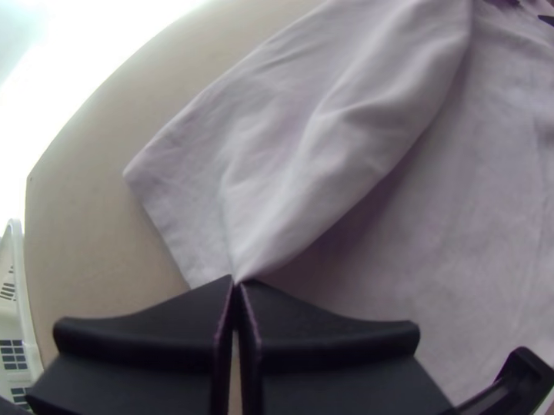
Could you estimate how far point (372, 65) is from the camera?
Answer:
approximately 14.4 cm
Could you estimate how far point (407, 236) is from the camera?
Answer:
approximately 13.3 cm
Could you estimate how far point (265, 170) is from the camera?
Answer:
approximately 15.3 cm
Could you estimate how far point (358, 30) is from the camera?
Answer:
approximately 16.7 cm
